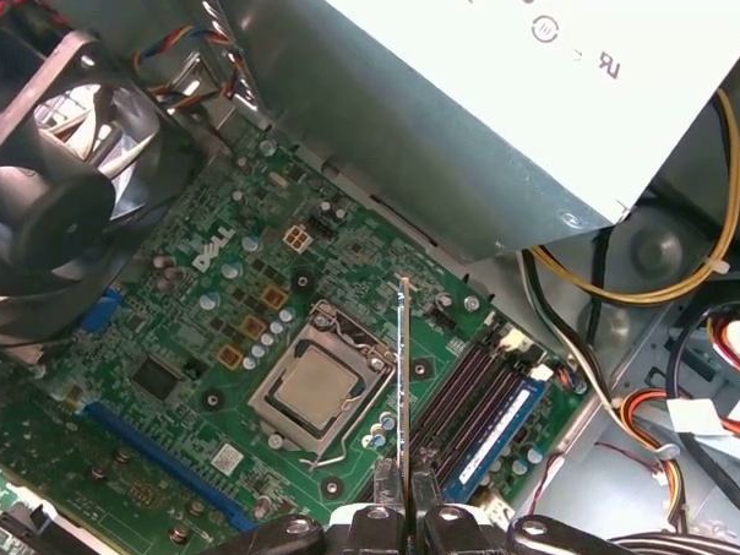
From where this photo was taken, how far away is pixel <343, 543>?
About 9.4 cm.
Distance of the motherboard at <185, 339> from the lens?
About 24.6 cm.
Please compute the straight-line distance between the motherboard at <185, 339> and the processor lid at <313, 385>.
About 6.9 cm.
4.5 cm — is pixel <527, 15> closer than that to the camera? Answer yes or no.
No.
